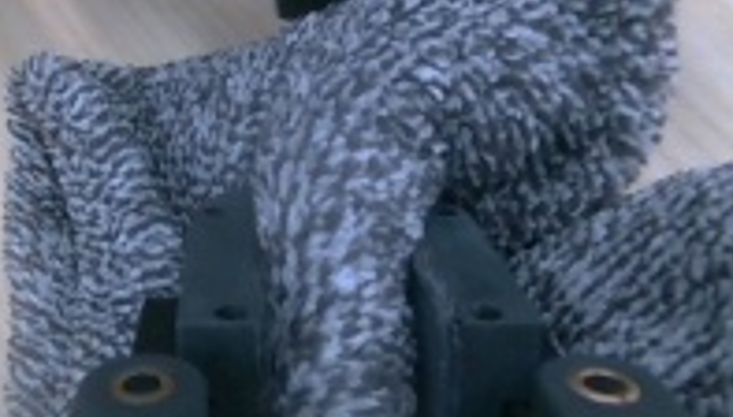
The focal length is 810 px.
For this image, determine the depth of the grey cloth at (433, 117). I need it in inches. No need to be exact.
About 3 inches from the camera.

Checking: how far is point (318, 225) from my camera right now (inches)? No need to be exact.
The camera is 3 inches from point (318, 225).

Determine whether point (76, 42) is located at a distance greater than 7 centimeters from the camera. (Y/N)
Y

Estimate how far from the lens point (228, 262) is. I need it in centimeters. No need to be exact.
About 8 centimeters from the camera.

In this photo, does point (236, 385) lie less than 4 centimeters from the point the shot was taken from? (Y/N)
N

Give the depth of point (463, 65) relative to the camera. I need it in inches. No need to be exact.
About 3 inches from the camera.

